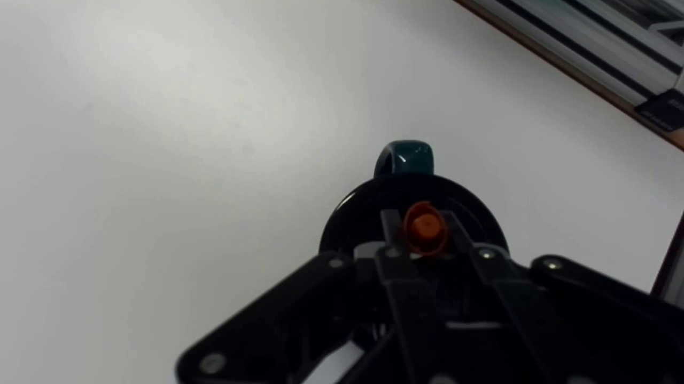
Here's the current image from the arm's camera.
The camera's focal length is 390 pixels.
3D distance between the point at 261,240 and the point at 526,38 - 28.8 cm
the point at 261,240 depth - 28.9 cm
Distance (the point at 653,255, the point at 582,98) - 14.4 cm
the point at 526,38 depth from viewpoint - 34.9 cm
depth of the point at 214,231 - 28.6 cm
